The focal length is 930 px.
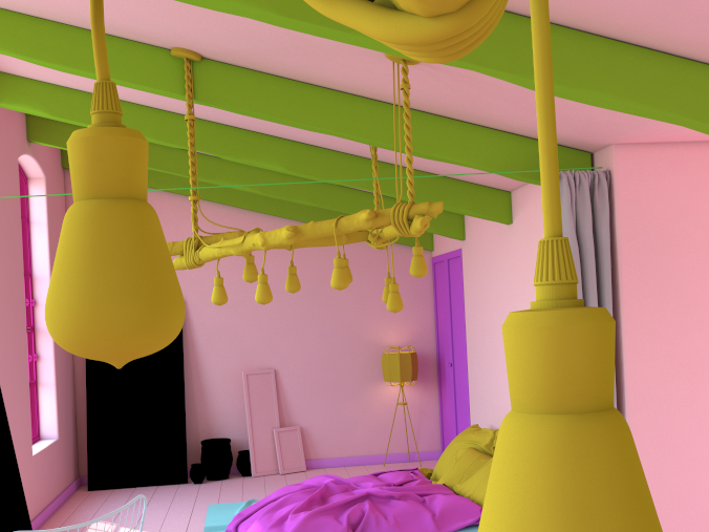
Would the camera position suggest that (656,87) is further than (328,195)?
No

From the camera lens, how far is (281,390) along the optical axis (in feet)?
37.9

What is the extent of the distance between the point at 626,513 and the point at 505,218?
7.85m

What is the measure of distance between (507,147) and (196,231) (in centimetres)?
209

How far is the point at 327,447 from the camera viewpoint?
11.6 metres

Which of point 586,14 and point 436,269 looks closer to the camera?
point 586,14

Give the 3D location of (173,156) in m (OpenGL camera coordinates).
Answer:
(-1.87, 1.12, -9.71)

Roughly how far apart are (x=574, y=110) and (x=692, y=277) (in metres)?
1.43

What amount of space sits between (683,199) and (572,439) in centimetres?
584

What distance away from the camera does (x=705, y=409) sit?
19.3 ft

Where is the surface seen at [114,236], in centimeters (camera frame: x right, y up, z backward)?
(-17, 2, -67)

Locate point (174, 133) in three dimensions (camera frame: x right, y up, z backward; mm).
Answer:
(-1513, 1110, -7914)

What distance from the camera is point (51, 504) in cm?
961

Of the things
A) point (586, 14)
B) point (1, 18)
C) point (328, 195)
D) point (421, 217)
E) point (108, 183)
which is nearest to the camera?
point (108, 183)

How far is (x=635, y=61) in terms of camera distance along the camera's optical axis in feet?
13.6

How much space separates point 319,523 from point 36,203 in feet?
17.4

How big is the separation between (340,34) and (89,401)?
8.08m

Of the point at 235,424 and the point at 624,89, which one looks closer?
the point at 624,89

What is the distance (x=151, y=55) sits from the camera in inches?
233

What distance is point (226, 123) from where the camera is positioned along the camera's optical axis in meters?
7.91

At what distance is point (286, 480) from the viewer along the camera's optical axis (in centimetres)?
1086

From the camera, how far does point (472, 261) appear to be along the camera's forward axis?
9.73 m

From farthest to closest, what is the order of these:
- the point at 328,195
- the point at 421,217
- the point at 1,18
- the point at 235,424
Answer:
1. the point at 235,424
2. the point at 328,195
3. the point at 1,18
4. the point at 421,217
